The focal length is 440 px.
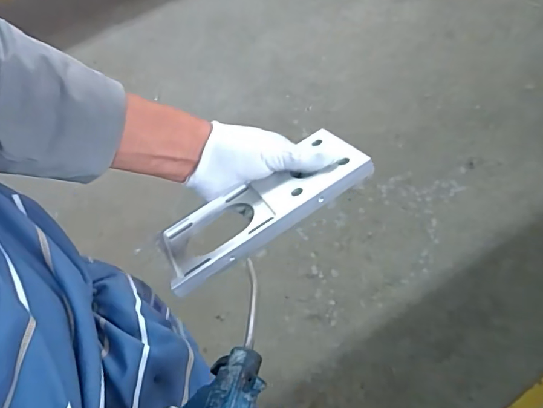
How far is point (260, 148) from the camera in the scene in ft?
1.303

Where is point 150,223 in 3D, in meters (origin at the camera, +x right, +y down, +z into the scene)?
(-0.302, 0.048, 1.101)

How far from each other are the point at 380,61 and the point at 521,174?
0.456 metres

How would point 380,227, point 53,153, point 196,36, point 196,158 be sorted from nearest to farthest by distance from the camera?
point 53,153 < point 196,158 < point 380,227 < point 196,36

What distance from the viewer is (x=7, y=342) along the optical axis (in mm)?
241

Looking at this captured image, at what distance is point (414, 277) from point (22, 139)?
814 mm

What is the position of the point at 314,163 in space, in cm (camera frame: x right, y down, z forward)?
(3.8, -3.6, 38.7)

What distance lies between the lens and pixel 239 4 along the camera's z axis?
4.376 ft

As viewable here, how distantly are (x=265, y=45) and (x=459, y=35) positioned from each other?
0.530 meters

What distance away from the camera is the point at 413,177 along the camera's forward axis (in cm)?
104.1

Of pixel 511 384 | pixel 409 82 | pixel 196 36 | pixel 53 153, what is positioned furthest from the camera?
pixel 196 36

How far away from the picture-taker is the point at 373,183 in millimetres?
1046

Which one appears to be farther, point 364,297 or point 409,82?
point 409,82

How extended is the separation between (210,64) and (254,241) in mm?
1016

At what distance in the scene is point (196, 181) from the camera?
0.407 m

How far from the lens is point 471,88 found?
1.110 metres

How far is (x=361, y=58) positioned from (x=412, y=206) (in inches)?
17.75

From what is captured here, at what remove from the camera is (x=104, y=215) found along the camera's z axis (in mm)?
1081

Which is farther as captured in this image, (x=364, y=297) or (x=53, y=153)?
(x=364, y=297)

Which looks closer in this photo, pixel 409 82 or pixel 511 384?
pixel 511 384

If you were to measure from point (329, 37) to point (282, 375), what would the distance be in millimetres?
905

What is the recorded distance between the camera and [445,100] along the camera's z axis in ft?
3.634

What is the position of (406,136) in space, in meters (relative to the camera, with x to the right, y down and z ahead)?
(0.334, -0.167, 1.088)
